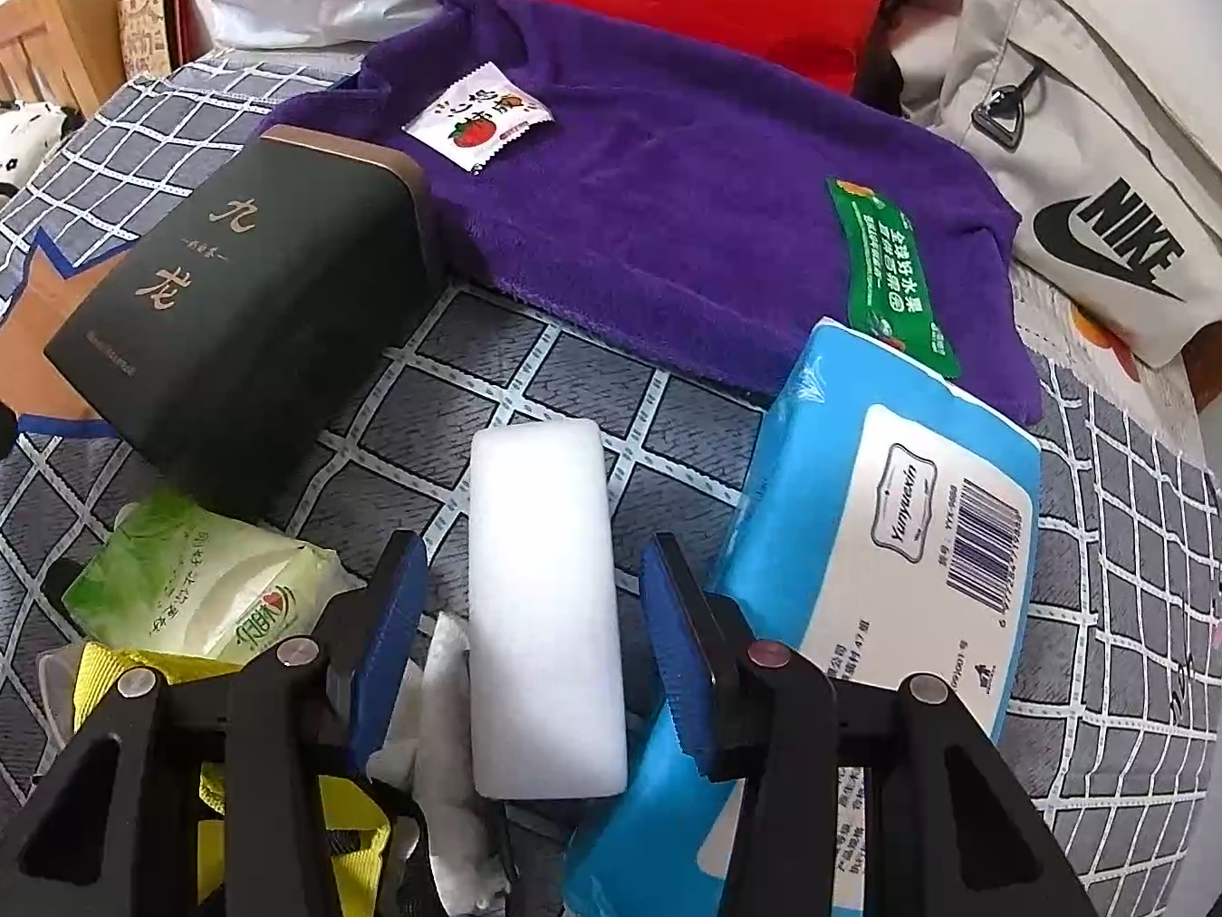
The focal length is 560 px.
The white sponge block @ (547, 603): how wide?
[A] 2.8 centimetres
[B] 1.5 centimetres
[A]
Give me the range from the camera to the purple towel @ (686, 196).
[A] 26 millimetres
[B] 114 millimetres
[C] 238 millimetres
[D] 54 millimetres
[C]
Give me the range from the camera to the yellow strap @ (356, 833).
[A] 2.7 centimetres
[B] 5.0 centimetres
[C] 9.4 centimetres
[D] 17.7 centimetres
[C]
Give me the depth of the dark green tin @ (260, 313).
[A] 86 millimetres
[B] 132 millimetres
[B]
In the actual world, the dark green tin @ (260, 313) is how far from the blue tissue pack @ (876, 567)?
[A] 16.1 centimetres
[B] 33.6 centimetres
[A]
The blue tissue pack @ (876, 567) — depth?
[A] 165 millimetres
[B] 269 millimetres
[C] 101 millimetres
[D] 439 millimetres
[C]
